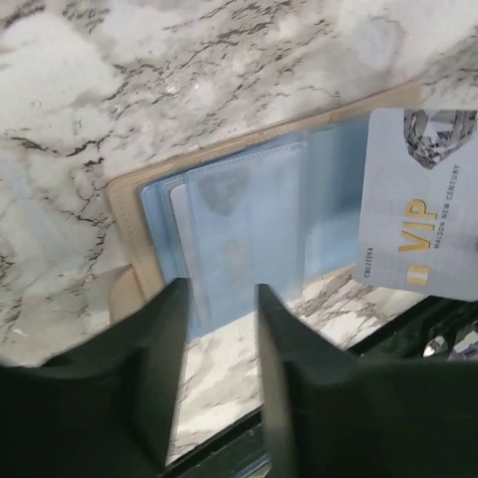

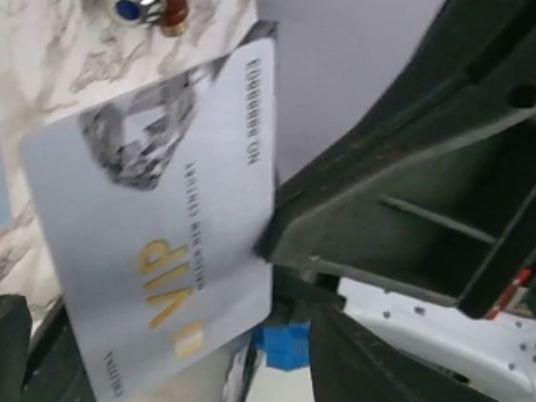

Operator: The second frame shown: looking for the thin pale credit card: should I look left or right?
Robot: left
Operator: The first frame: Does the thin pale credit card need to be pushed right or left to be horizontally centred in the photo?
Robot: left
